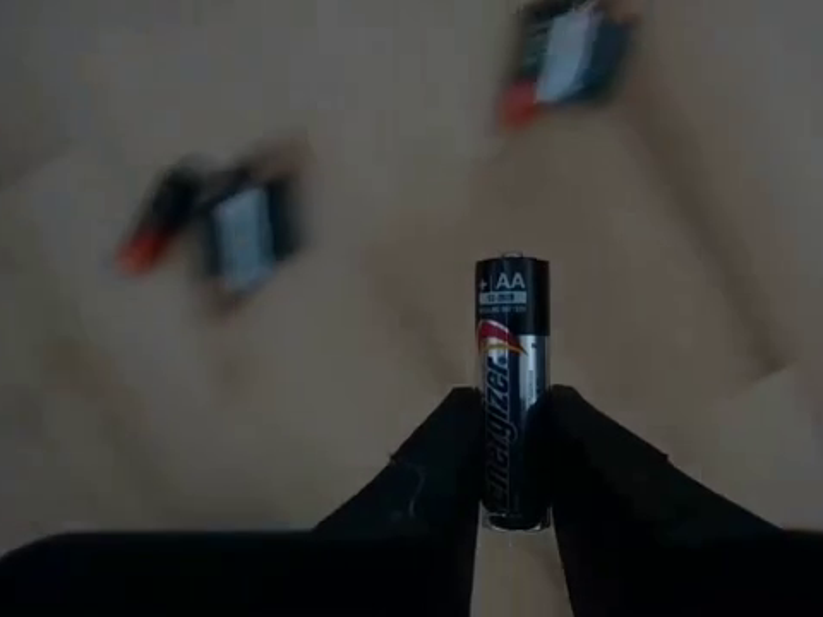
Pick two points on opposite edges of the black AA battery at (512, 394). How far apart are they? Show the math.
Physical size ≈ 4.7 cm
Edge pixels: (512, 256), (512, 530)
Size in pixels = 530 - 256 = 274 px
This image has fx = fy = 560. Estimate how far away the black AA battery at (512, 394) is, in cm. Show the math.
Depth = focal length * physical size / size in pixels = 560 * 4.7 / 274 = 9.6 cm
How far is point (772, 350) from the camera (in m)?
0.255
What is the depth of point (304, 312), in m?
0.246
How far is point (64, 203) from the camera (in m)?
0.236
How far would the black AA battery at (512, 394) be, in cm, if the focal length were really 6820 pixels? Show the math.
Depth = focal length * physical size / size in pixels = 6820 * 4.7 / 274 = 117.0 cm
